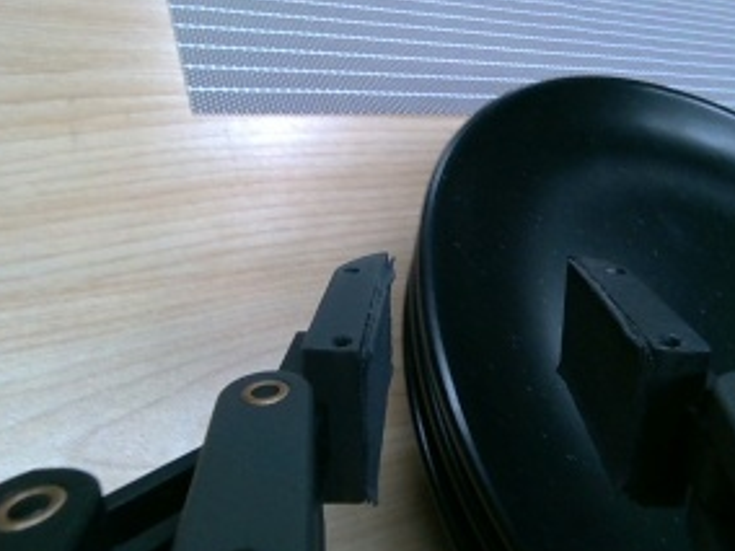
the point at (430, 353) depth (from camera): 98 mm
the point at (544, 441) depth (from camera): 132 mm
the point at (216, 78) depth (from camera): 214 mm
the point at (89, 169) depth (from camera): 177 mm
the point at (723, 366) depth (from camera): 175 mm
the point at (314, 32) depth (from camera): 248 mm
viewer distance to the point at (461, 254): 156 mm
